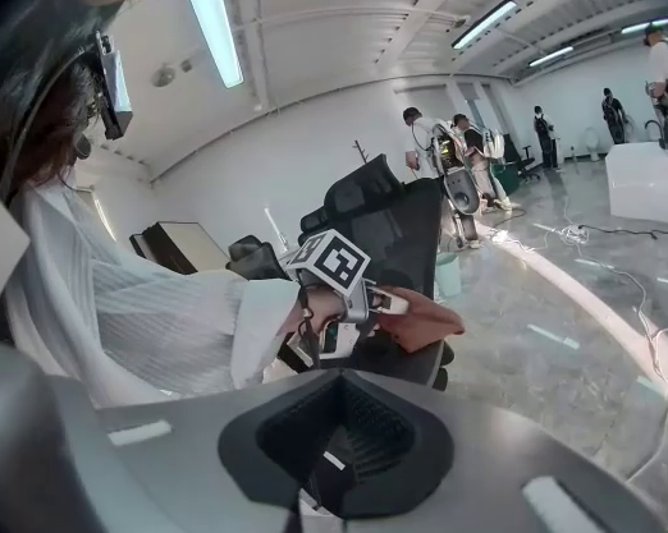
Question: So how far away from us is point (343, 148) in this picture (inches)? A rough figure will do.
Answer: 105 in

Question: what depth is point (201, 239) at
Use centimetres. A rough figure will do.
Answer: 236 cm

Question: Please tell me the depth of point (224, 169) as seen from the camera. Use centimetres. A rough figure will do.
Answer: 249 cm

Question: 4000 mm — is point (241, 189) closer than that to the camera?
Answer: yes

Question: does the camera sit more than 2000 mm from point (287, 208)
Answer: yes

